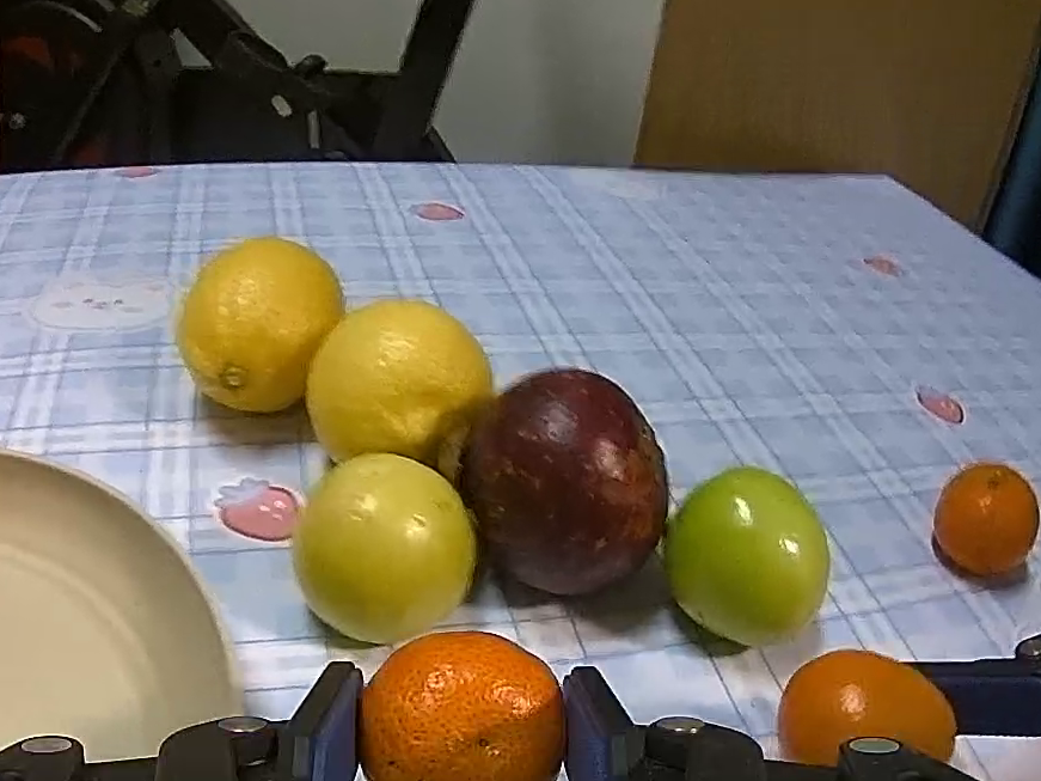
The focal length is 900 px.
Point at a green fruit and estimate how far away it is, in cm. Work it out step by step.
Pixel: (748, 559)
Endpoints: (698, 485), (794, 630)
Size in the image = sqrt((794 - 698)**2 + (630 - 485)**2) = 174 px
Physical size ~ 4.4 cm
Depth = focal length * physical size / size in the image = 900 * 4.4 / 174 = 22.8 cm
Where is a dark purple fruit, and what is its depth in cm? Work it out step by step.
Pixel: (563, 467)
Endpoints: (520, 379), (611, 582)
Size in the image = sqrt((611 - 520)**2 + (582 - 379)**2) = 222 px
Physical size ~ 5.4 cm
Depth = focal length * physical size / size in the image = 900 * 5.4 / 222 = 21.9 cm
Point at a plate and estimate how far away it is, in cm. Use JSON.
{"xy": [71, 617], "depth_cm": 19.7}
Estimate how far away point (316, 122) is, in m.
1.098
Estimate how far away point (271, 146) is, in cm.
114.2
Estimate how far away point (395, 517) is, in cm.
19.8
